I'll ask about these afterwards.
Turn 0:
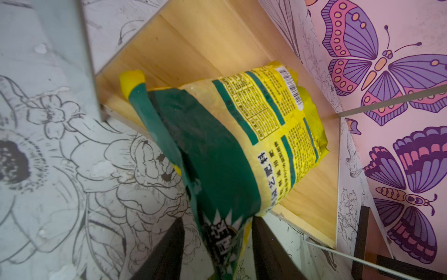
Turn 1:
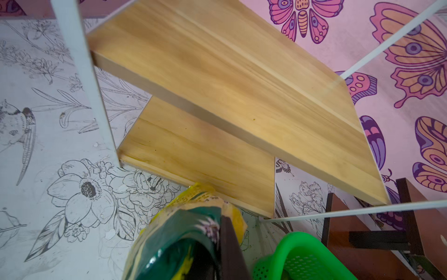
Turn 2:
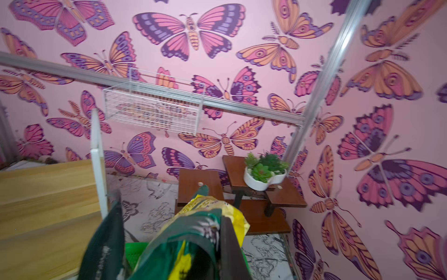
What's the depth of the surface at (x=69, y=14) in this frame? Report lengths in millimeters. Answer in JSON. {"value_mm": 503}
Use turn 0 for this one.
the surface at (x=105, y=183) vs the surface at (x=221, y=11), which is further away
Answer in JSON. {"value": "surface at (x=221, y=11)"}
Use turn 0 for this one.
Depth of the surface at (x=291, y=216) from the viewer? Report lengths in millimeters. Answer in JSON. {"value_mm": 159}
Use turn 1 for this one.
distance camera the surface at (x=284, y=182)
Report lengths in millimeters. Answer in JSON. {"value_mm": 395}
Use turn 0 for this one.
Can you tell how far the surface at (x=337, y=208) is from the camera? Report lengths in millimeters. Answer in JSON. {"value_mm": 217}
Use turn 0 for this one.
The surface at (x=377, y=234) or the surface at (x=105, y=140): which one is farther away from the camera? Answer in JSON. {"value": "surface at (x=377, y=234)"}
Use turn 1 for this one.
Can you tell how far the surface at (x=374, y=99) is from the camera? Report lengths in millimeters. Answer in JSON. {"value_mm": 402}
